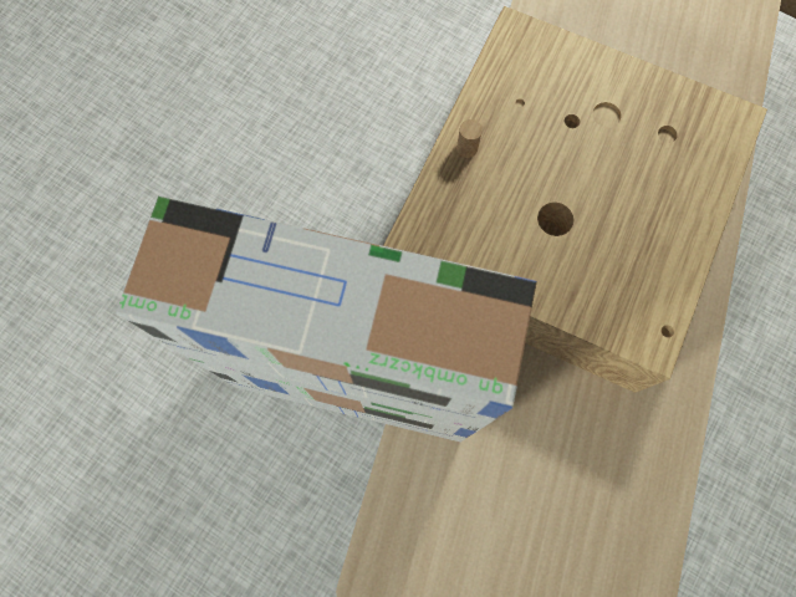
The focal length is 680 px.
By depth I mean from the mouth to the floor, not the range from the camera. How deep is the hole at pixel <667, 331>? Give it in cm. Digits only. 0.7
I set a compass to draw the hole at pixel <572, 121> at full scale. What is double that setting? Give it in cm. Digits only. 1.2
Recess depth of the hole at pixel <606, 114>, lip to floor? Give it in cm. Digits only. 0.4
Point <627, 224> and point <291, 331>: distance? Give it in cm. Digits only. 28.3
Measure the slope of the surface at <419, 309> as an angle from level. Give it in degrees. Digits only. 0
